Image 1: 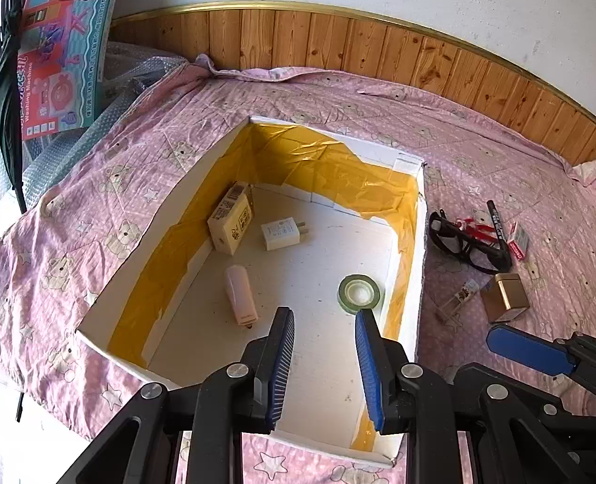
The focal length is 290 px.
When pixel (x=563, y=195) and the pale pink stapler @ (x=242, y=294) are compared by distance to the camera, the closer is the pale pink stapler @ (x=242, y=294).
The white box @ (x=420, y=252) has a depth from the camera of 8.4 inches.
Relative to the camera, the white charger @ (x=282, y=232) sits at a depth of 13.6 inches.
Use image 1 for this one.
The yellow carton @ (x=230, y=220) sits 12.5 inches from the camera.
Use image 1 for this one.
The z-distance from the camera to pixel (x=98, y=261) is 12.8 inches.
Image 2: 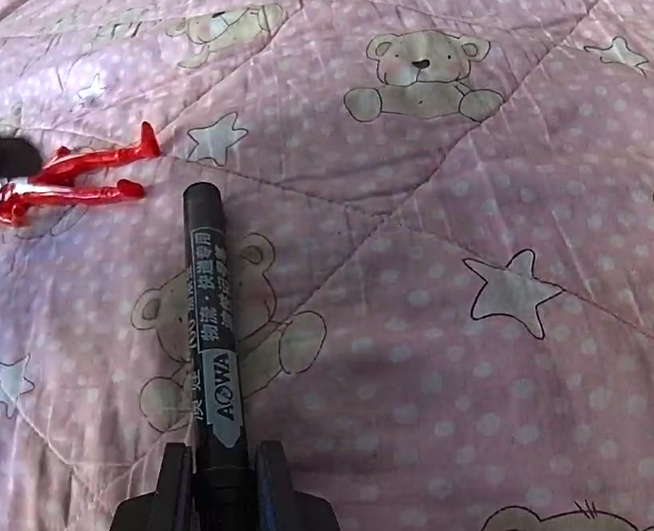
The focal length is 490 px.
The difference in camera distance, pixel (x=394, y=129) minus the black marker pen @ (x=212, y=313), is 1.5 inches.
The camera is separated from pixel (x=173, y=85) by 9.0 inches.
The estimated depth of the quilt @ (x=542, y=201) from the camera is 5.5 inches.
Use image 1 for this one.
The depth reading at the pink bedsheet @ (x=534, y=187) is 20.0 inches.
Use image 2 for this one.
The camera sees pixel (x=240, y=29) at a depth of 9.5 inches.
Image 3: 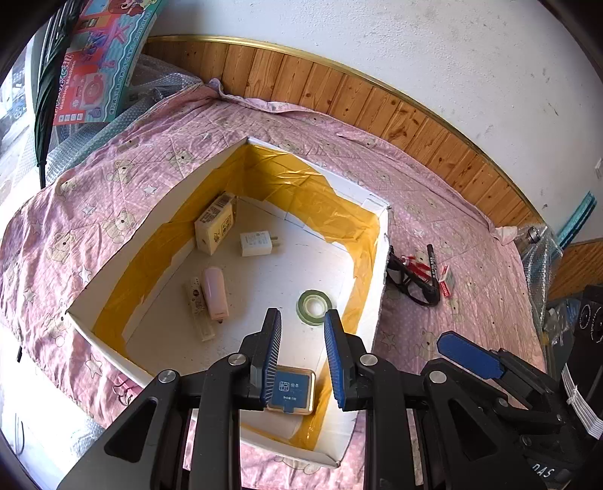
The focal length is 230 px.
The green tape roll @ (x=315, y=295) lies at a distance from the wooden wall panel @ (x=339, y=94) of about 23.2 inches.
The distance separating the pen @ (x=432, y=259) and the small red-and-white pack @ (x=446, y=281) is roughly 2.3 inches.
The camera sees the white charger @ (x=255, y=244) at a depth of 12.3 inches.
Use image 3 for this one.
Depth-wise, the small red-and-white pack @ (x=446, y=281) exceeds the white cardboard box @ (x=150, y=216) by 8.7 inches.
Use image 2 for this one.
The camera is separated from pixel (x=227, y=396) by 4.7 inches.
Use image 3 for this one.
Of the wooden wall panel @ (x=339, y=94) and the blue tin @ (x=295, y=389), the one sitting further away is the wooden wall panel.
